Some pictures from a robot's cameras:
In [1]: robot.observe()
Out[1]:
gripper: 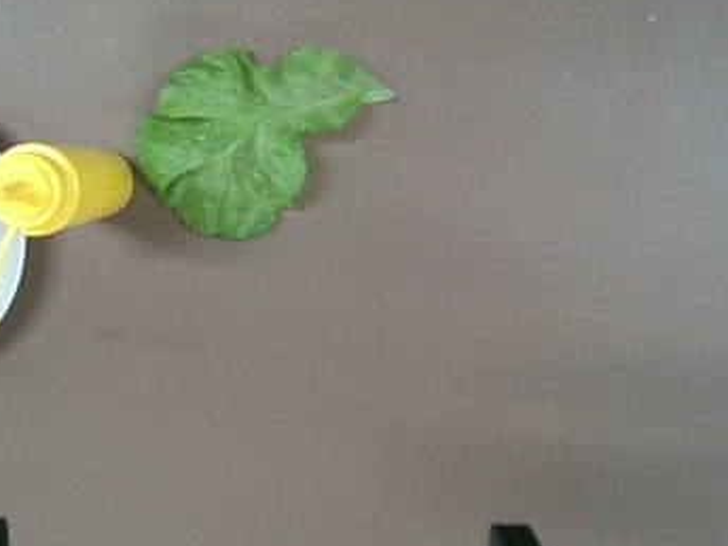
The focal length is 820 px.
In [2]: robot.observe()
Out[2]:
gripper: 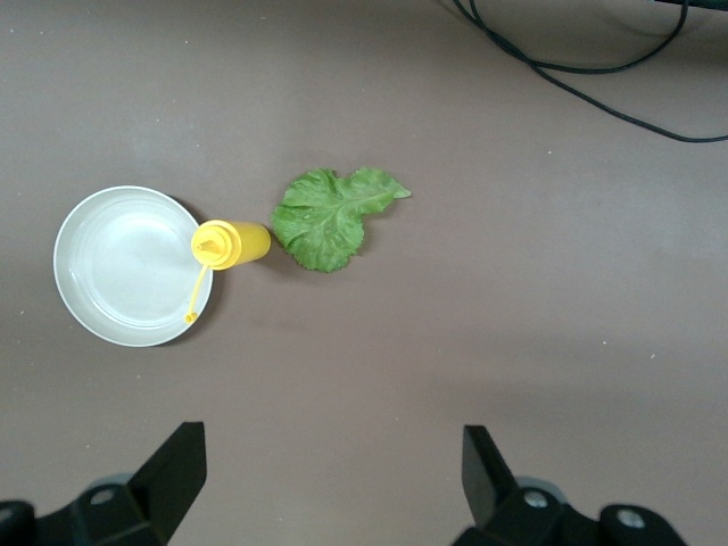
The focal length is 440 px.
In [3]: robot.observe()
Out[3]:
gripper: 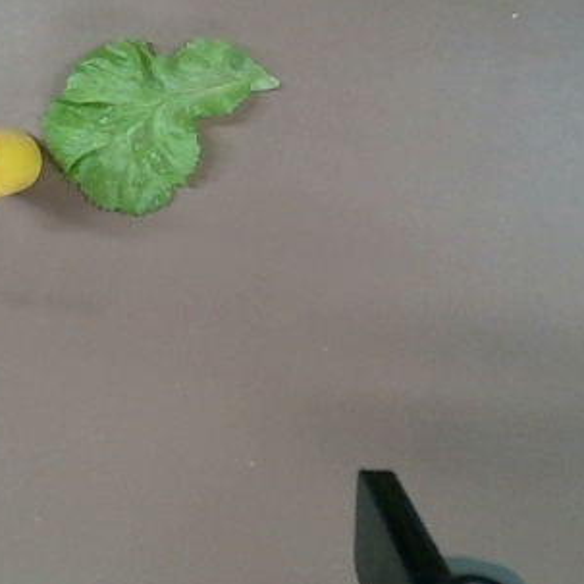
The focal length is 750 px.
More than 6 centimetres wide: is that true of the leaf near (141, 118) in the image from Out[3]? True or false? True
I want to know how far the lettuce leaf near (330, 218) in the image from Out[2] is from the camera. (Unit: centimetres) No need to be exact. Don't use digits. Fifty-four centimetres
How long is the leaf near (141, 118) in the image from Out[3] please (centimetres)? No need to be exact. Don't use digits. Fifteen centimetres
